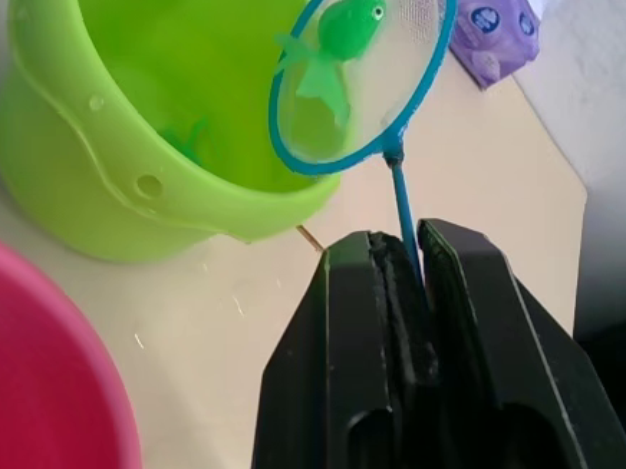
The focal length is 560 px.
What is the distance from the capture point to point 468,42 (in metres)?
0.500

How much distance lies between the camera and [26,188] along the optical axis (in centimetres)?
18.3

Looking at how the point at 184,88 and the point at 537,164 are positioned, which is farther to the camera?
the point at 537,164

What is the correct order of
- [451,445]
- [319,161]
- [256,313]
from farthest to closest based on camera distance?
[256,313]
[319,161]
[451,445]

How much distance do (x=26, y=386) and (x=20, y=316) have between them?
0.022 m

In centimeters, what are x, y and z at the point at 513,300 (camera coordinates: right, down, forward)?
(2.4, 0.8, 6.5)

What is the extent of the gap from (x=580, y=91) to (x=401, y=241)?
58.5 cm

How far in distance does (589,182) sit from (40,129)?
2.061 ft

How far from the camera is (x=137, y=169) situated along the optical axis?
0.144 m

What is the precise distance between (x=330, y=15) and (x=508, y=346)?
0.161m

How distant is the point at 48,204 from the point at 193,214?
59 millimetres

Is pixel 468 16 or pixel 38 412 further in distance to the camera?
pixel 468 16

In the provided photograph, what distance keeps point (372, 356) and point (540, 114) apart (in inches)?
23.79

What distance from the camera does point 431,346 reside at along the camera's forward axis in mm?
66

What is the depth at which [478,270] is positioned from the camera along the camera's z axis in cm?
6.9

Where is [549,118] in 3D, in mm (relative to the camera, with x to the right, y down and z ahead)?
(257, -126, 602)

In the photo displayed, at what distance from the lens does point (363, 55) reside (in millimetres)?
185

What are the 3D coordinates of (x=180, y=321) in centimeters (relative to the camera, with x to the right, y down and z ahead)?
(-5.0, 3.4, 21.4)

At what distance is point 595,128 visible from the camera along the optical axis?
0.602m

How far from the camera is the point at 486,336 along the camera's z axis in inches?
2.36

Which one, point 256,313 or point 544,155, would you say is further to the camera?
point 544,155

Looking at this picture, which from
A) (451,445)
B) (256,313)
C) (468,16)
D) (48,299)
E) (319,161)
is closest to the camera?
(451,445)

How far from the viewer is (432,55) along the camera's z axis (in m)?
0.167
